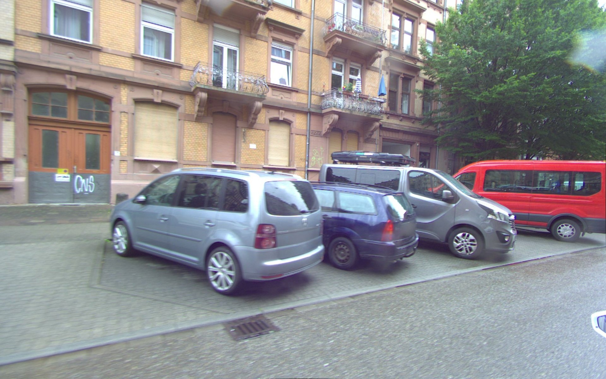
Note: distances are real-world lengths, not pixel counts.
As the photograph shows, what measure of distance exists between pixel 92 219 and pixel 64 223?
736mm

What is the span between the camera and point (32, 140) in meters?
10.6

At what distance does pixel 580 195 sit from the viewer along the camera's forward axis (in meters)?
9.53

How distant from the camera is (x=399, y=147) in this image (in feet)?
68.6

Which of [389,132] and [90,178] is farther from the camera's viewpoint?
[389,132]

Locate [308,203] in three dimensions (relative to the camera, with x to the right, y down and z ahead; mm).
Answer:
(51, 175, 4677)

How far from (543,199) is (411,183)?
5.67m

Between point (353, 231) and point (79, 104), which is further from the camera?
point (79, 104)

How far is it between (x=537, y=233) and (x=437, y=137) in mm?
8463

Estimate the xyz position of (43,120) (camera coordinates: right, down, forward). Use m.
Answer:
(-9.06, -2.37, 10.73)

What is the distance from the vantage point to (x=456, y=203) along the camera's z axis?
692cm

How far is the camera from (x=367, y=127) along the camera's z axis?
17075 millimetres

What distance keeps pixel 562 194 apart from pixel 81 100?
59.1 feet

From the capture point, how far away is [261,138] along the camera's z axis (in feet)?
48.0

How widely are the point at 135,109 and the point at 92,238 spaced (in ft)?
24.0

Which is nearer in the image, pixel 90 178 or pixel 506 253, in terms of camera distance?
pixel 506 253

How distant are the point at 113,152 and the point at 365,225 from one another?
34.4 feet

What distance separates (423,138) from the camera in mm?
20454

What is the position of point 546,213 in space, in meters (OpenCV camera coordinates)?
(7.73, 0.65, 9.97)

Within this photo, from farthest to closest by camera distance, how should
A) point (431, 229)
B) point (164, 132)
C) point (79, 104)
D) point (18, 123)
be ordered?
point (79, 104) > point (164, 132) > point (18, 123) > point (431, 229)

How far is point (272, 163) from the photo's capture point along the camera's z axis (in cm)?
1516

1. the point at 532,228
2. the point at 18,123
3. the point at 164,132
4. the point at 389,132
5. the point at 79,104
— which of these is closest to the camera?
the point at 18,123

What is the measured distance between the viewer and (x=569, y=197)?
963 centimetres
